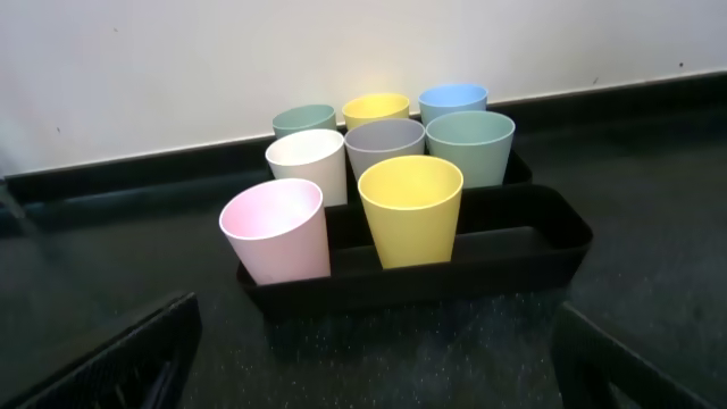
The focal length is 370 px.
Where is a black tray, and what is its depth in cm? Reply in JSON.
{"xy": [524, 233], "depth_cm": 34.8}
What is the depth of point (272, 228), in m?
0.316
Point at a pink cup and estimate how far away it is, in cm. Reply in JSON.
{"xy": [270, 217], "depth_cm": 31.3}
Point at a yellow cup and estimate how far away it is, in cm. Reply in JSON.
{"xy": [410, 185], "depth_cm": 32.4}
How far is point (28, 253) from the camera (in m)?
0.466
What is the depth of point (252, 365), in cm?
27.8
